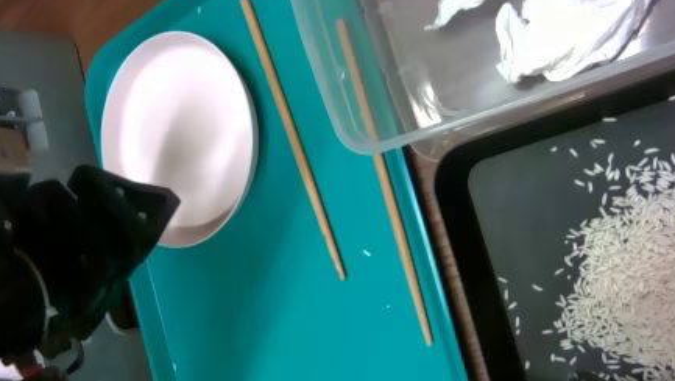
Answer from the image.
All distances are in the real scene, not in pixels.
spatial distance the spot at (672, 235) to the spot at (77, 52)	54.7 cm
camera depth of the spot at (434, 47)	34.5 cm
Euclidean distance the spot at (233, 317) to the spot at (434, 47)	27.6 cm
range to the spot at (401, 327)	36.4 cm
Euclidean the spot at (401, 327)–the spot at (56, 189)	24.2 cm
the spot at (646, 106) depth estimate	29.0 cm
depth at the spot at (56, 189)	27.4 cm
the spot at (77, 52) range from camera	52.7 cm
